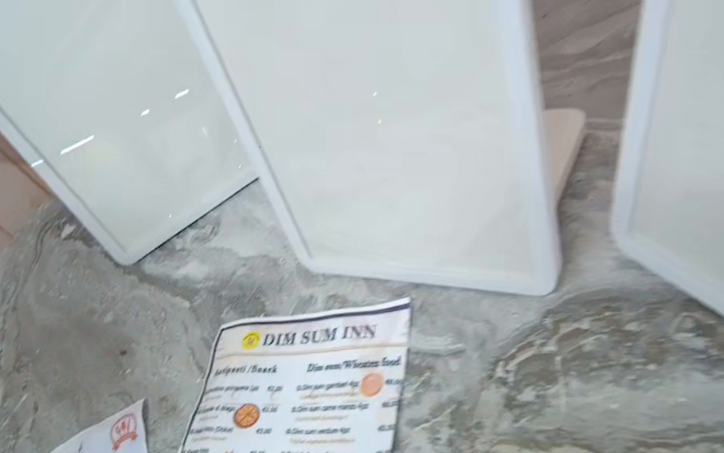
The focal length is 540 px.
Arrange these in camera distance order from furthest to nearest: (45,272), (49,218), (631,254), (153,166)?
1. (49,218)
2. (45,272)
3. (153,166)
4. (631,254)

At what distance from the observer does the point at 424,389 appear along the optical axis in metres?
0.27

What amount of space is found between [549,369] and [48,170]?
38.7 centimetres

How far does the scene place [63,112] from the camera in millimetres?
415

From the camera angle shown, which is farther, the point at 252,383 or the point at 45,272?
the point at 45,272

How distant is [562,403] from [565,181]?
0.14m

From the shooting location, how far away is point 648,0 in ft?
0.67

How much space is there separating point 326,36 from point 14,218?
55.4 centimetres

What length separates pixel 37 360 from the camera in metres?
0.44

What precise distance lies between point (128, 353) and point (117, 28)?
22.0 centimetres

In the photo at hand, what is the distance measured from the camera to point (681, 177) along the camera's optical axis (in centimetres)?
22.6

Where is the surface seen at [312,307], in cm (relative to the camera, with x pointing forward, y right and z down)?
(34.6, -3.3, 5.1)

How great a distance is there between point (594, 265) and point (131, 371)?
31.7 cm

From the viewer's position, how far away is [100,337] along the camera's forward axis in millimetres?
423

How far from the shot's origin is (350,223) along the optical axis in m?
0.33

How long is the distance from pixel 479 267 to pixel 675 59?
12.8 centimetres

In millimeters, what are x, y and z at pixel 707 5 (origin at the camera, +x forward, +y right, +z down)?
(188, 117, -68)

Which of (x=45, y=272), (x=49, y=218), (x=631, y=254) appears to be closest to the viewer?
(x=631, y=254)

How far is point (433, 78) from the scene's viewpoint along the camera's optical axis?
0.832 ft

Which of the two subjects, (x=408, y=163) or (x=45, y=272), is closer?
(x=408, y=163)

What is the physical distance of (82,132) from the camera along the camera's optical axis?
1.386 feet

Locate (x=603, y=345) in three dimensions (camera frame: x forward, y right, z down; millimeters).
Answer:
(244, 113, 53)
